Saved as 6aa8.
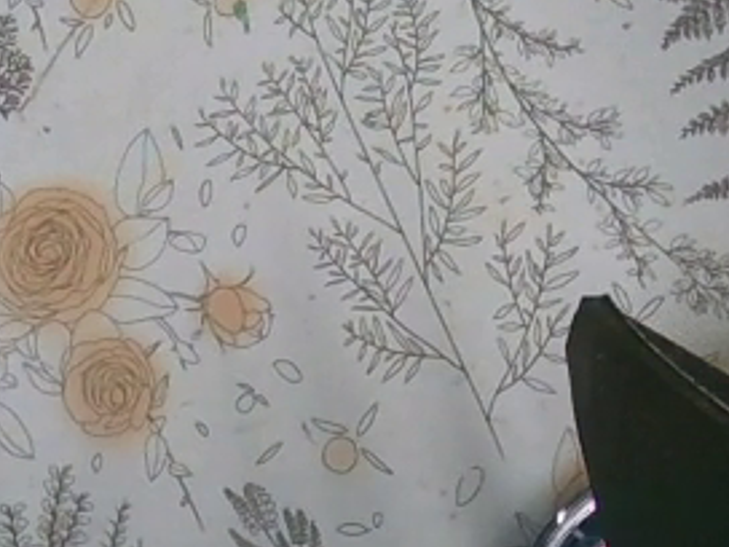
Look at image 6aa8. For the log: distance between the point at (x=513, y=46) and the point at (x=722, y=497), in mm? around 208mm
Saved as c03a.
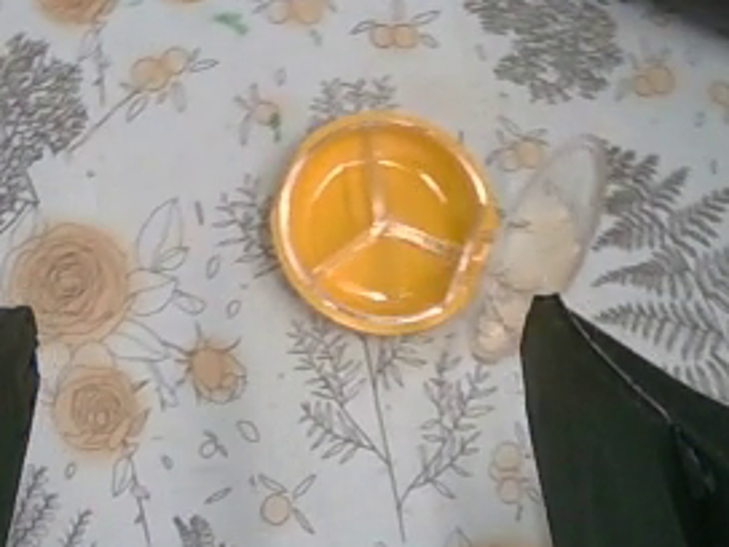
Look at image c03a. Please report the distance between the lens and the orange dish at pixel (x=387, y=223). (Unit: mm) around 355mm
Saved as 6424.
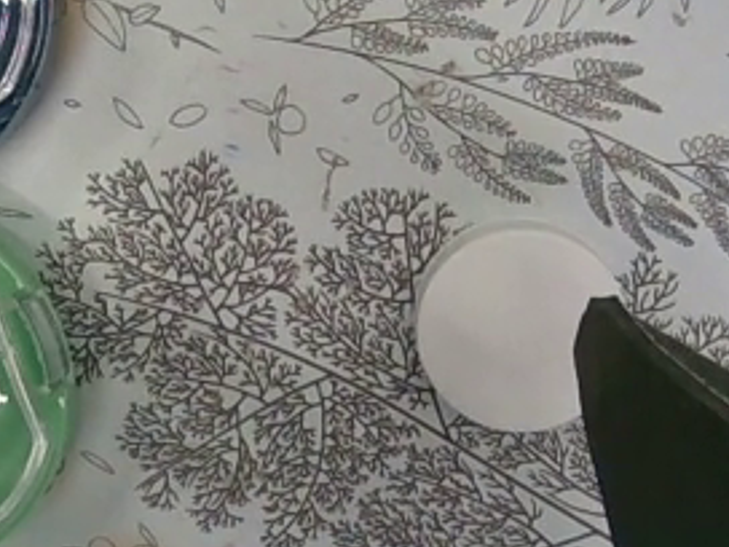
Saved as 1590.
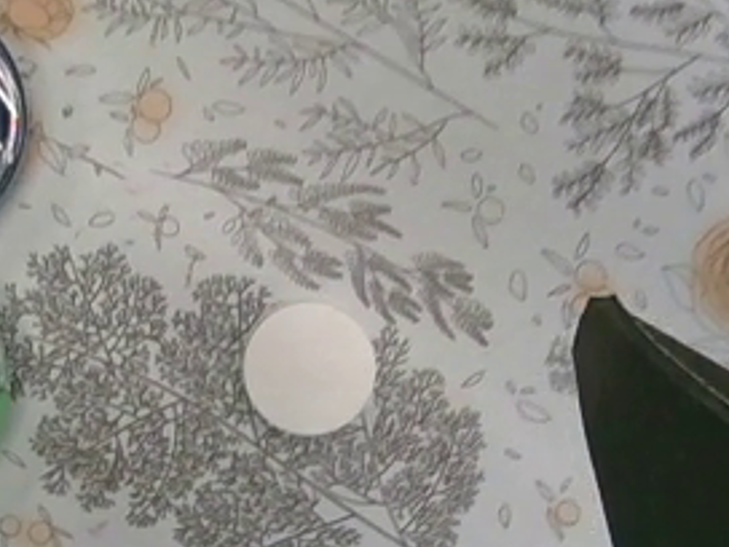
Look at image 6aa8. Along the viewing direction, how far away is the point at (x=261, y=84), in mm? around 296mm
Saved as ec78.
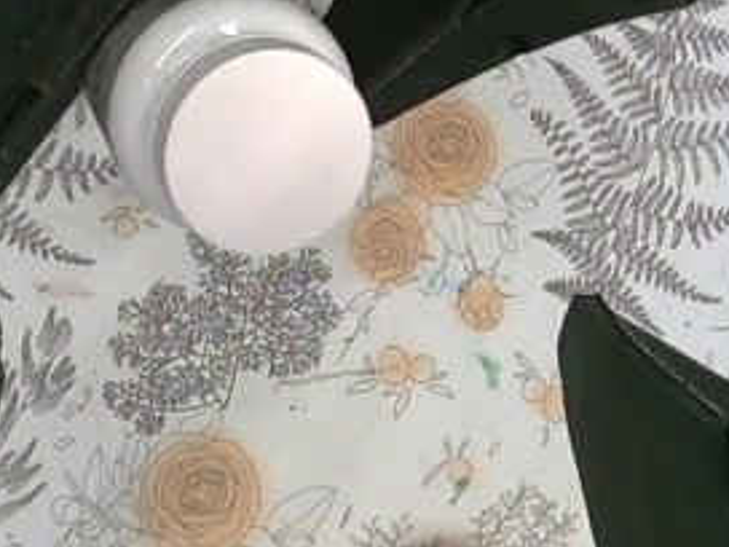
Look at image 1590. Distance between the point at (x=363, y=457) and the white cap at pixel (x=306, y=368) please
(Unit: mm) around 35mm
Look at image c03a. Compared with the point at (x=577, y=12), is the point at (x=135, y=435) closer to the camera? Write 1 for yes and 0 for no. 1
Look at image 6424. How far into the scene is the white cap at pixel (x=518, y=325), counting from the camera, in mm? around 197mm
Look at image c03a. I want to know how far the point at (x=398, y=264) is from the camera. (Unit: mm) around 352mm
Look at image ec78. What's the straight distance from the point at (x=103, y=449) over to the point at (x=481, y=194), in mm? around 157mm
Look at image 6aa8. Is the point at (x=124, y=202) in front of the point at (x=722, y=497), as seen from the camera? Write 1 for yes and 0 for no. 0
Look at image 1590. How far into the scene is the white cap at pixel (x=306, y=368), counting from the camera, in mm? around 306mm
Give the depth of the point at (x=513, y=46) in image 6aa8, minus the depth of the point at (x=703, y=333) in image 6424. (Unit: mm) 85mm
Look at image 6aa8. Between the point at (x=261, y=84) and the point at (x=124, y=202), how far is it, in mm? around 51mm
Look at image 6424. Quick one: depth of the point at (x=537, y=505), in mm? around 217mm
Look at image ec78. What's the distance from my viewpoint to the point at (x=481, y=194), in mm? around 380mm
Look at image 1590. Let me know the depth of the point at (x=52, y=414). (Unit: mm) around 308mm
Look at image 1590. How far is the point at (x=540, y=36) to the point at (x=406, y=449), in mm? around 132mm
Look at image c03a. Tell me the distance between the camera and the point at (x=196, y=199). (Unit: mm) around 350mm
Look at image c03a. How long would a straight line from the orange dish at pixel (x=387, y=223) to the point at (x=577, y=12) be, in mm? around 112mm
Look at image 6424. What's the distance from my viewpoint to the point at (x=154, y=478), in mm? around 218mm
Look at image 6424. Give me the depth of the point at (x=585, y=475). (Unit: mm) around 215mm
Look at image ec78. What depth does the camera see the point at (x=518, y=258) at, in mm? around 381mm
